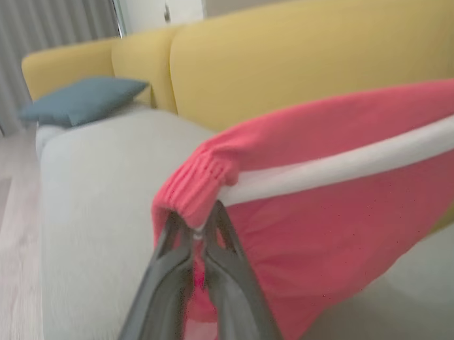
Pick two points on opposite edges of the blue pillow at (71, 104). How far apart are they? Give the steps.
Real size ≈ 61.3 cm
Edges: (23, 120), (145, 82)
Size in the image = √((145 - 23)² + (120 - 82)²) = 128 px
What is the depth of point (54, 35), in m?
3.031
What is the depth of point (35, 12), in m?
2.907
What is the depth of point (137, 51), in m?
1.728
